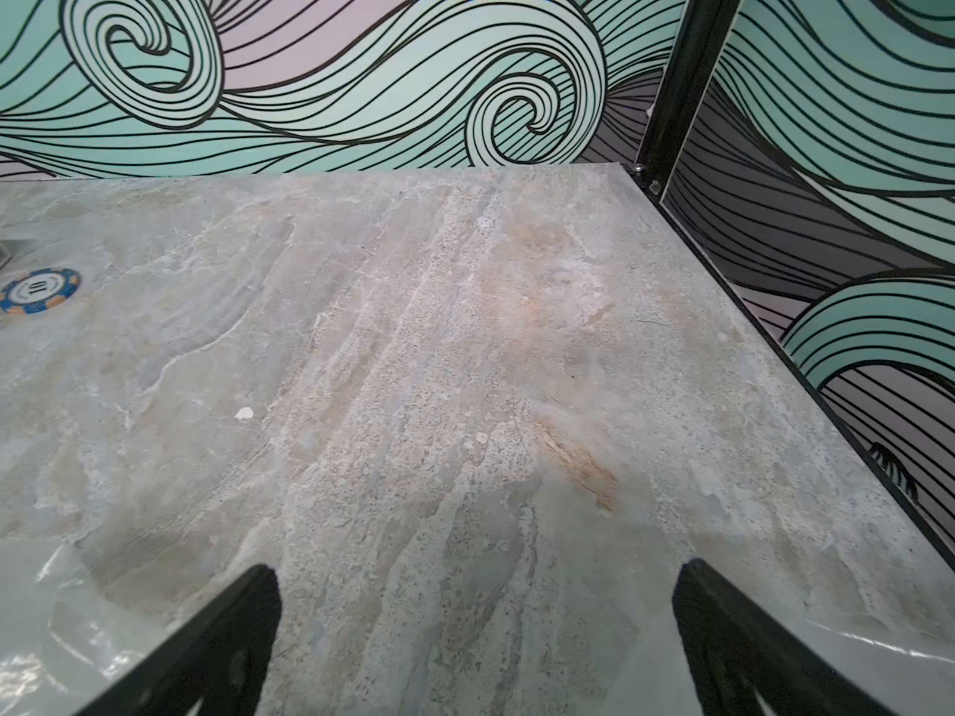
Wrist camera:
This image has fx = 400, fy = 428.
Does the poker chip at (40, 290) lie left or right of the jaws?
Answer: left
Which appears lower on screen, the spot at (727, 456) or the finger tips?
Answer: the finger tips
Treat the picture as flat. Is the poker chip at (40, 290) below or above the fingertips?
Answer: above
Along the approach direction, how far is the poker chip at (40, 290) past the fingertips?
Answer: around 17.3 centimeters
